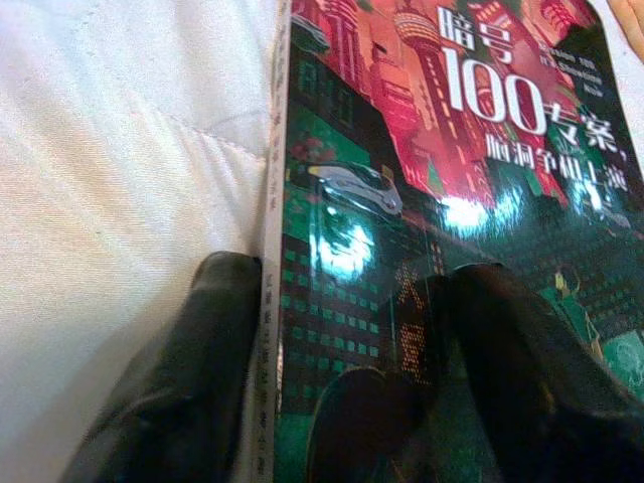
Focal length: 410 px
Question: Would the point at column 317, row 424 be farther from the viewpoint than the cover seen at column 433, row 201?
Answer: No

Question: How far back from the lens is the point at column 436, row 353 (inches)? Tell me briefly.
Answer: Approximately 3.7 in.

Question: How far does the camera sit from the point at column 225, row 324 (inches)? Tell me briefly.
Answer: Close to 2.8 in.

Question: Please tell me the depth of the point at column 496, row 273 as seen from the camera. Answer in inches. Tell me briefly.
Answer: 3.5 in from the camera.

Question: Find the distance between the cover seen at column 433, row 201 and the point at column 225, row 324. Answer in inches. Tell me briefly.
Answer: The distance is about 2.5 in.

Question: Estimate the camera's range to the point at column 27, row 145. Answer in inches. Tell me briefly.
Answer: That's 3.0 in.

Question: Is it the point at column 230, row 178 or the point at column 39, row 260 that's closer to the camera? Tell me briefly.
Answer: The point at column 39, row 260 is in front.

